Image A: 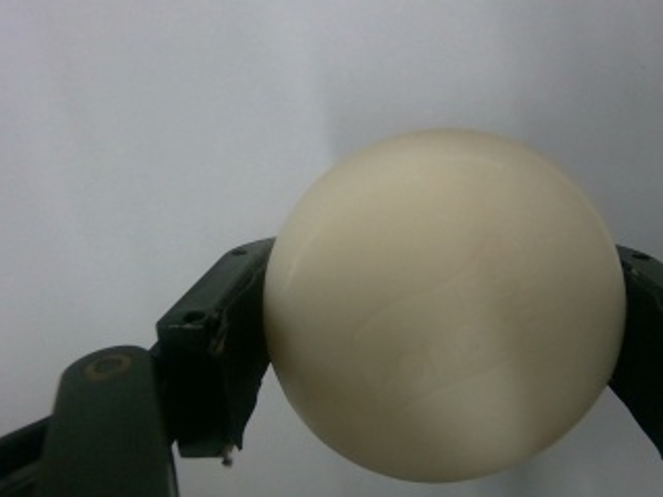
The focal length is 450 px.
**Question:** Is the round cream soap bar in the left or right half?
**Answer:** Right.

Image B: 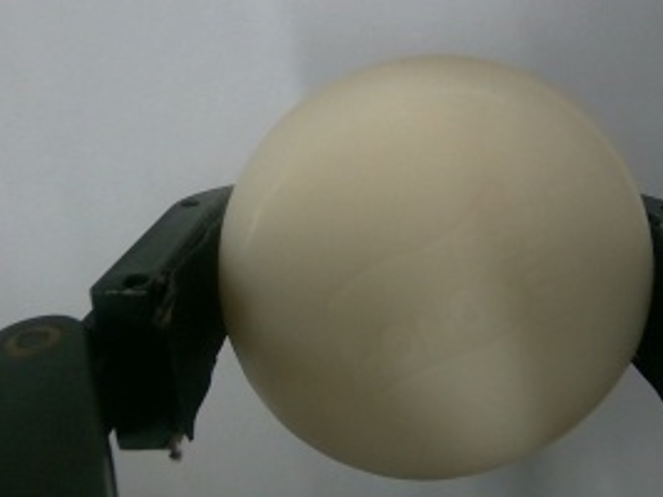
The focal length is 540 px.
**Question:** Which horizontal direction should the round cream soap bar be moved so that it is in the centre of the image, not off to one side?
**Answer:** Left.

